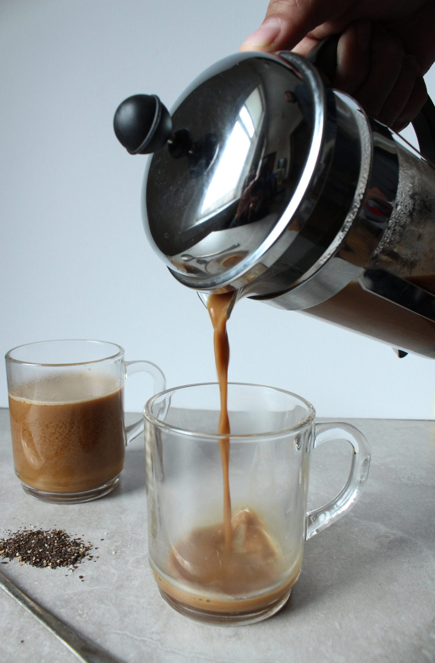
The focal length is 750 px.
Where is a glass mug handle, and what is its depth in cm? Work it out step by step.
Pixel: (353, 479)
Edge pixels: (313, 535), (353, 426)
Apparent span = √((353 − 313)² + (535 − 426)²) = 116 px
Real span ≈ 5.9 cm
Depth = focal length × real span ÷ apparent span = 750 × 5.9 ÷ 116 = 38.1 cm
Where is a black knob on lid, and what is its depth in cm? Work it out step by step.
Pixel: (142, 124)
Edge pixels: (140, 94), (143, 154)
Apparent span = √((143 − 140)² + (154 − 94)²) = 60 px
Real span ≈ 2.5 cm
Depth = focal length × real span ÷ apparent span = 750 × 2.5 ÷ 60 = 31.2 cm
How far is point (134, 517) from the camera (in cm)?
45.4
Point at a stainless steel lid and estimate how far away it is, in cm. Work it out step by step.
Pixel: (240, 170)
Edge pixels: (188, 285), (291, 54)
Apparent span = √((291 − 188)² + (285 − 54)²) = 253 px
Real span ≈ 11.0 cm
Depth = focal length × real span ÷ apparent span = 750 × 11.0 ÷ 253 = 32.6 cm
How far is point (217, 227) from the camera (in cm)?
32.6
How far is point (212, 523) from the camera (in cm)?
37.7
